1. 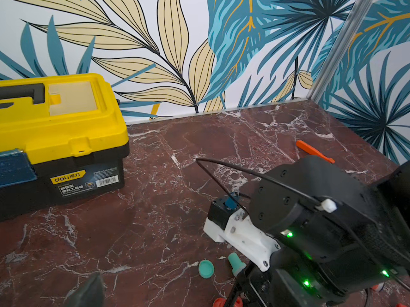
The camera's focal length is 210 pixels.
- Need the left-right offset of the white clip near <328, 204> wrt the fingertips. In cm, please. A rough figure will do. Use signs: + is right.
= 10
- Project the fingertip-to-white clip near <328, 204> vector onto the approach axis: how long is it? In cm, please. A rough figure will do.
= 5
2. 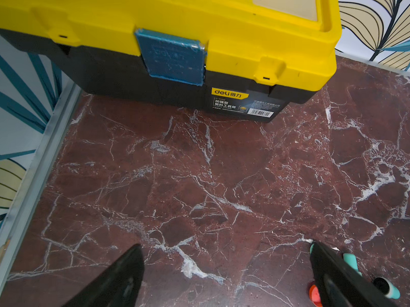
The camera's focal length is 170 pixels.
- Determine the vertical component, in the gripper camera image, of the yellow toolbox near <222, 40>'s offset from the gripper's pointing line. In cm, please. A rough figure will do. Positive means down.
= -10
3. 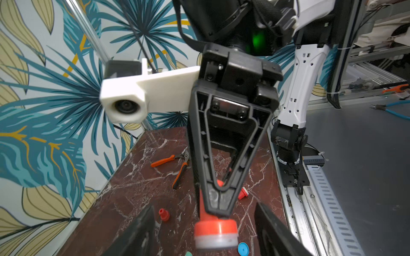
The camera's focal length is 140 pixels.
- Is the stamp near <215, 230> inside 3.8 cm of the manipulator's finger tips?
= yes
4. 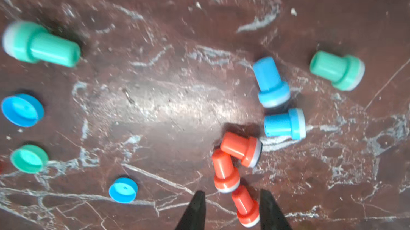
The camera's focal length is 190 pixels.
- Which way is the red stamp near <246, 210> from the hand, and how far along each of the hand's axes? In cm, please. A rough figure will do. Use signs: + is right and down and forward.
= (1, 10, 6)
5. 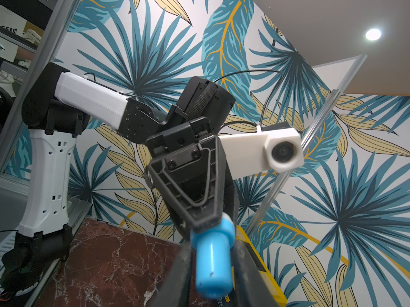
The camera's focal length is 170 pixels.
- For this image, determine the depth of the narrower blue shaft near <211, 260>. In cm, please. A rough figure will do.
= 8
